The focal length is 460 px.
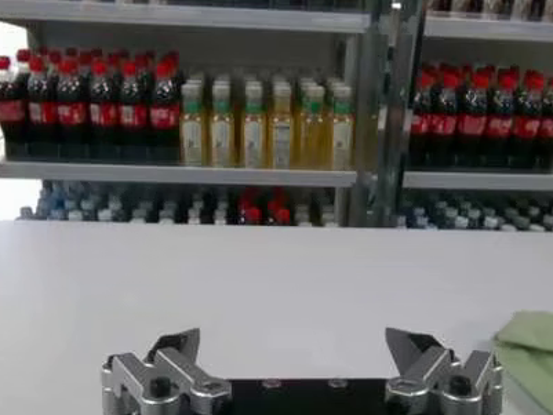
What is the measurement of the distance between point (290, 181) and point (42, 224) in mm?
649

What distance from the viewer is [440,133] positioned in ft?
3.756

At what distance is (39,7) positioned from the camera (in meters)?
0.998

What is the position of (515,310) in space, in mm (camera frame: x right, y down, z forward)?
(237, 103, 451)

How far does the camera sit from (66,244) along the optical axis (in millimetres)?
532

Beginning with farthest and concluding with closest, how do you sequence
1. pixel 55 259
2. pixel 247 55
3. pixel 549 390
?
pixel 247 55, pixel 55 259, pixel 549 390

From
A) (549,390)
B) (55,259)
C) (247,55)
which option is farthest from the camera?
(247,55)

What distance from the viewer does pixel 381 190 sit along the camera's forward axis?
104.9cm

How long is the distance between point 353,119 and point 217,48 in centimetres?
49.1

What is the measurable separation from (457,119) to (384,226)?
0.341 metres

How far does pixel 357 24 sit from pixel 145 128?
0.548 meters

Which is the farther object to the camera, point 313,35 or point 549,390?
point 313,35

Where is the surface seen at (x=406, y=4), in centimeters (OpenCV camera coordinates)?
(26.0, -40.6, 93.5)

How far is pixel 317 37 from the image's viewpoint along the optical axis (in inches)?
54.24

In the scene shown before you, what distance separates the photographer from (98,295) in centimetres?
43.7

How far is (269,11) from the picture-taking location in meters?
1.025

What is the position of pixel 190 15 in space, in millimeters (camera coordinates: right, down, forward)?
(-191, -424, 1024)

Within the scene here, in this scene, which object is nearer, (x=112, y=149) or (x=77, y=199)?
(x=112, y=149)

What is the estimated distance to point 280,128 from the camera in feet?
3.646

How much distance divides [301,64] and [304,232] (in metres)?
0.929

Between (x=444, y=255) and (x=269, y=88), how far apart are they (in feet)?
2.399

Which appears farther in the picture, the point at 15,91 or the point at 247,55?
the point at 247,55

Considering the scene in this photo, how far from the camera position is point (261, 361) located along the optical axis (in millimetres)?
360
